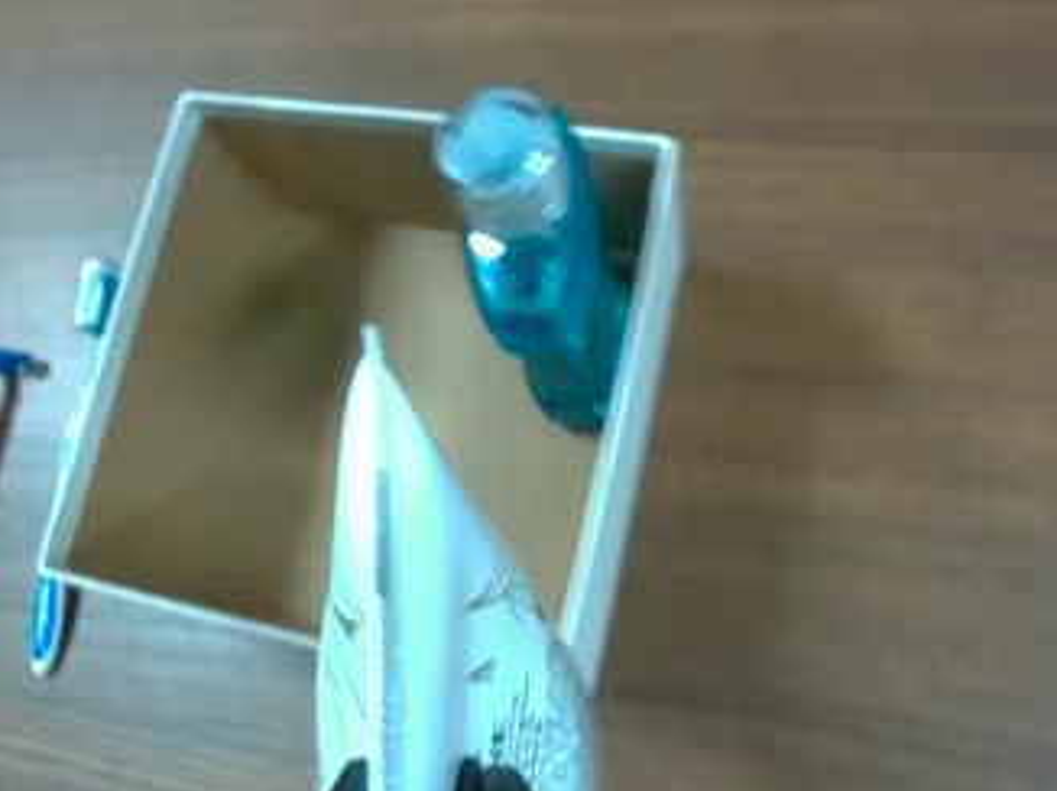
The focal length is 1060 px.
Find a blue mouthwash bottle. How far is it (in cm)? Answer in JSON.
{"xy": [552, 299], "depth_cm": 30.6}
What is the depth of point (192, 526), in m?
0.45
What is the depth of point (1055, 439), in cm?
38.9
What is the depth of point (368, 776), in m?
0.08
